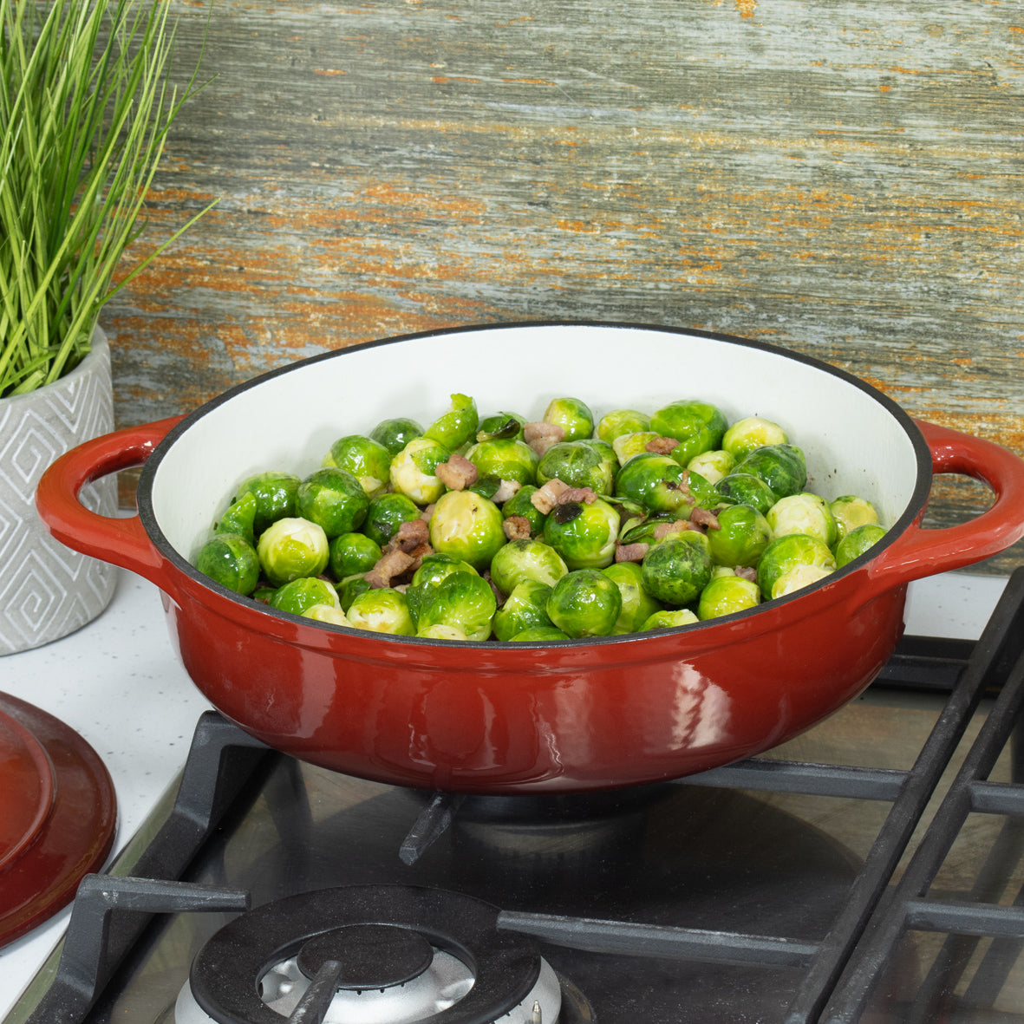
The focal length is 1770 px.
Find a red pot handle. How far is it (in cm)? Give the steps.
Location: (94, 525)
Opposite edges: (95, 439), (112, 564)
Apparent size = sqrt((112 - 95)^2 + (564 - 439)^2) = 126 px
True size ≈ 4.5 cm
Depth = focal length * true size / apparent size = 1770 * 4.5 / 126 = 63.2 cm
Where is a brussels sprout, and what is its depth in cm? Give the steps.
Location: (656, 485)
Opposite edges: (622, 468), (696, 503)
Apparent size = sqrt((696 - 622)^2 + (503 - 468)^2) = 82 px
True size ≈ 3.3 cm
Depth = focal length * true size / apparent size = 1770 * 3.3 / 82 = 71.2 cm
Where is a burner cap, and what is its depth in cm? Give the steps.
Location: (368, 955)
Opposite edges: (298, 955), (433, 955)
Apparent size = 433 - 298 = 135 px
True size ≈ 4.2 cm
Depth = focal length * true size / apparent size = 1770 * 4.2 / 135 = 55.1 cm
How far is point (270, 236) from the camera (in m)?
0.827
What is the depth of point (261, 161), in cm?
81.0
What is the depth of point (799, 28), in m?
0.751
